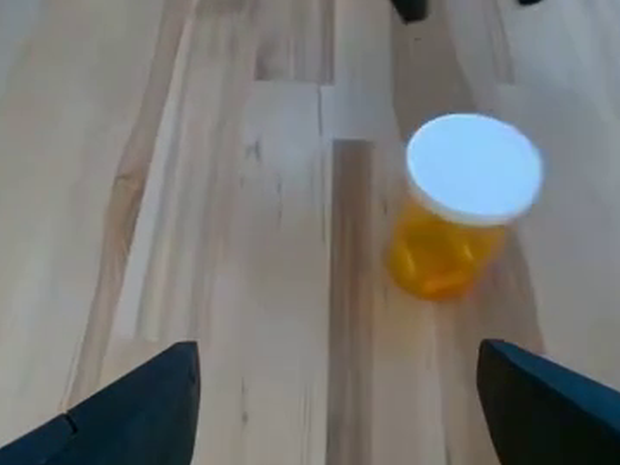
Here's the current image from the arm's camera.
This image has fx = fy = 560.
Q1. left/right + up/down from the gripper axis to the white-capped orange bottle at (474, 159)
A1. Approximately 5.0 cm right and 2.3 cm up.

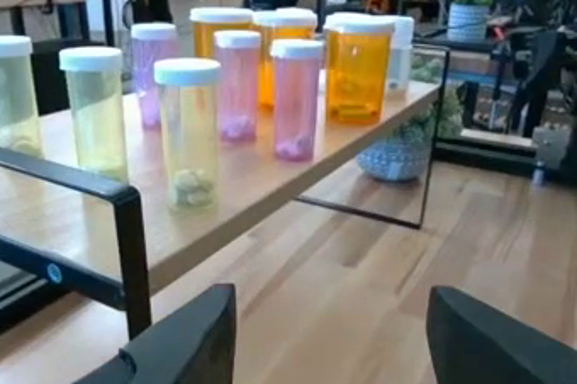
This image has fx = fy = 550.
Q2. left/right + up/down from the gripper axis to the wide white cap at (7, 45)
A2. Approximately 14.8 cm left and 4.4 cm up.

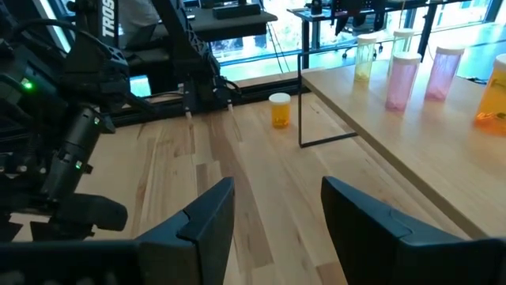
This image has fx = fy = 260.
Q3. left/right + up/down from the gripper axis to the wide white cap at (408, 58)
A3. Approximately 14.4 cm right and 4.5 cm up.

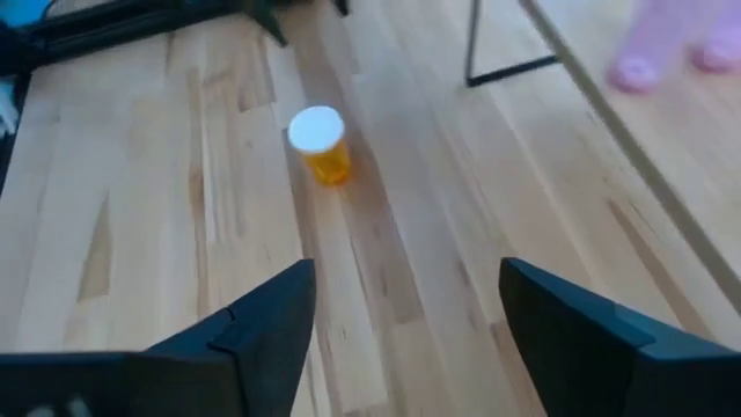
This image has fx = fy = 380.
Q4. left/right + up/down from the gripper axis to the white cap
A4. Approximately 6.1 cm left and 1.1 cm up.

